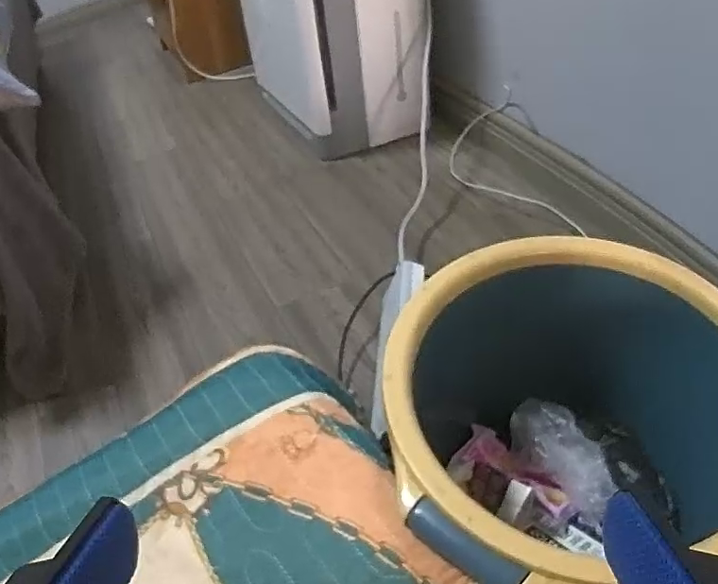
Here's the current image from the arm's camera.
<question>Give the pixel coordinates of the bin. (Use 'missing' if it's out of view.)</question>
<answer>x=590, y=290</answer>
